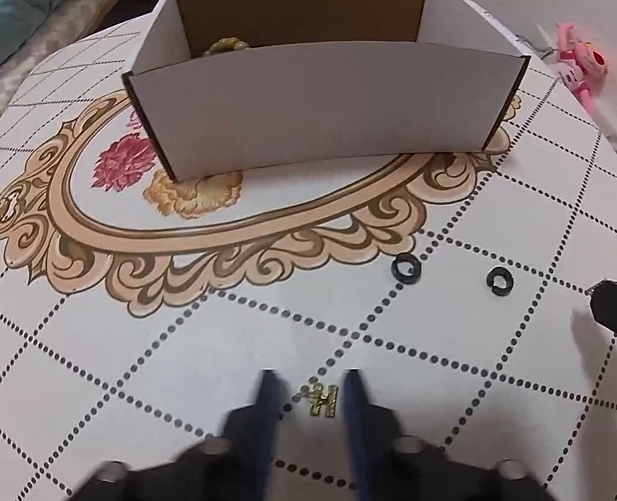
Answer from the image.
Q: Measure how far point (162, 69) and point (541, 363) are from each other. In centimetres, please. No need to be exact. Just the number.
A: 20
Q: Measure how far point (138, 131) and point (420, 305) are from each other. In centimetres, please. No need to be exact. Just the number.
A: 19
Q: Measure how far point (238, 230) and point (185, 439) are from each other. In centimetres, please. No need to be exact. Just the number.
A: 9
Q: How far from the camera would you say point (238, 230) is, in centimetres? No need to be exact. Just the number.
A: 16
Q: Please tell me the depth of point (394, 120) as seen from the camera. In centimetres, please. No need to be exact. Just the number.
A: 16
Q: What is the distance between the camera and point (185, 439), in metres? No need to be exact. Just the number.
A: 0.11
